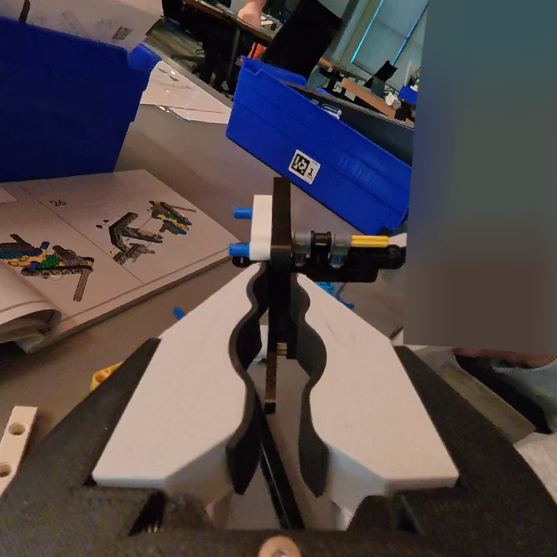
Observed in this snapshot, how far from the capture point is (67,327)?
190mm

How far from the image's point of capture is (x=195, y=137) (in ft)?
1.650

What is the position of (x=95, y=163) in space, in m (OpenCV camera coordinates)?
(-0.147, -0.090, 0.311)

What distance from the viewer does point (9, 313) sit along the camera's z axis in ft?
0.508

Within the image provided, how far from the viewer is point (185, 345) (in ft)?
0.305

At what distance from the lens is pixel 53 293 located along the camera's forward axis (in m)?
0.204

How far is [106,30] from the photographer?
25.0cm

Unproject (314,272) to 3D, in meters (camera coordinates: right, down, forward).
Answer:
(0.016, -0.002, 0.160)

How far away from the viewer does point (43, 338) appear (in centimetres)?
17.7

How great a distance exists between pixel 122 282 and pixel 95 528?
0.195m

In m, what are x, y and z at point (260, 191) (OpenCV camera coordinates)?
(-0.021, -0.103, 0.466)

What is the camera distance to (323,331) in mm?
99

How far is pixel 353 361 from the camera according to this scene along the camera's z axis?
8.8 cm
